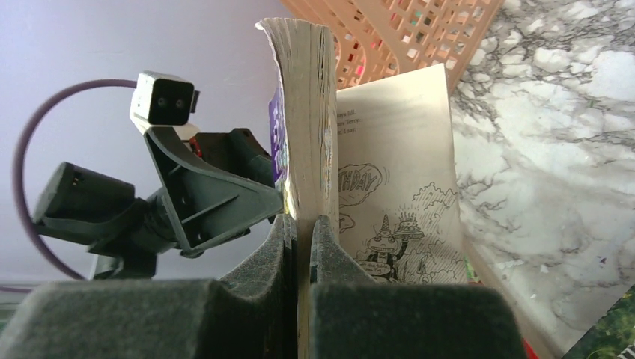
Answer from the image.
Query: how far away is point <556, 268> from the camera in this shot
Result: 0.295m
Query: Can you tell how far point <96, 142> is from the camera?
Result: 0.579m
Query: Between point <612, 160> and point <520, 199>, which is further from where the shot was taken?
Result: point <520, 199>
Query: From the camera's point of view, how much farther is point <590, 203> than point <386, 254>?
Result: 0.115m
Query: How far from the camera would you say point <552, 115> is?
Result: 0.321m
